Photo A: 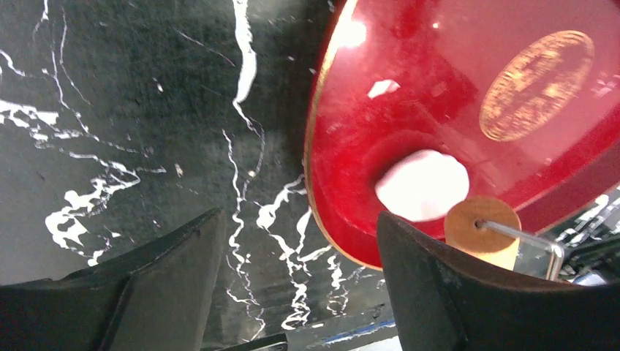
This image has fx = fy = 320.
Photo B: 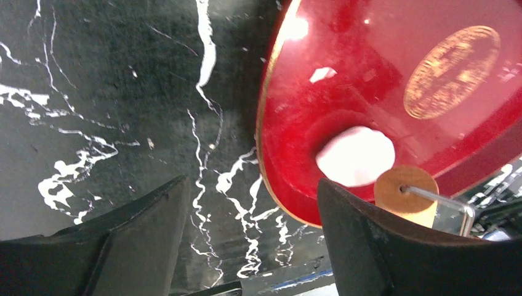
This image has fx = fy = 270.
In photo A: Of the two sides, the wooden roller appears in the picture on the right.
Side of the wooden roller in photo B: right.
